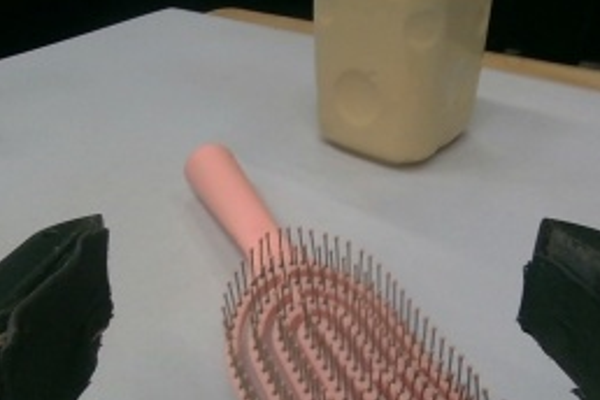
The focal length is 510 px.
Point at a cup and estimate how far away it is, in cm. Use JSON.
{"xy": [403, 47], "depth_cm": 25.9}
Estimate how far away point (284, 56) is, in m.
0.487
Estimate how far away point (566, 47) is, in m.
1.623
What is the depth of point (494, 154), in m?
0.311
